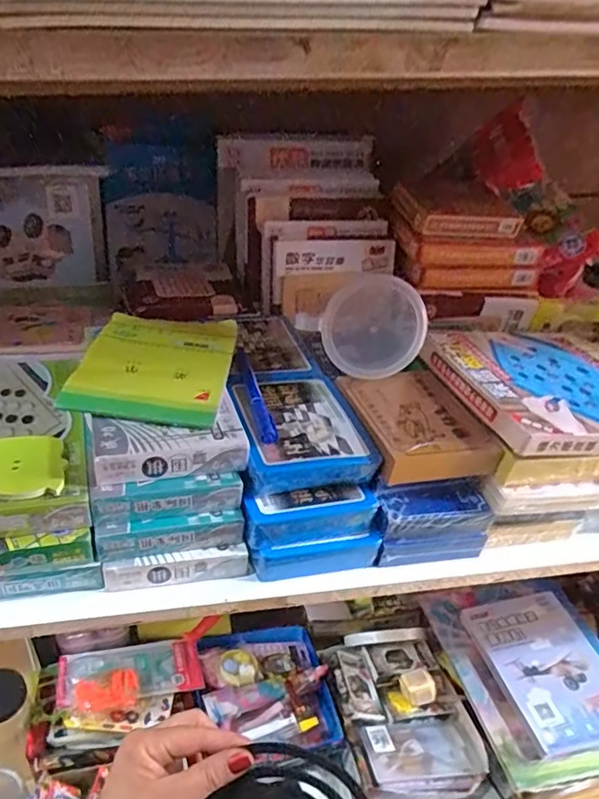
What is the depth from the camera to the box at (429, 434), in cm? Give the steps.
Opposite edges: (336, 380), (495, 468)
Real span parallel to the image plane ~ 15.9 cm
Span in the image = sqrt((495 - 336)**2 + (468 - 380)**2) = 182 px
Focal length ~ 560 px
Depth = focal length * real span / span in the image = 560 * 15.9 / 182 = 48.9 cm
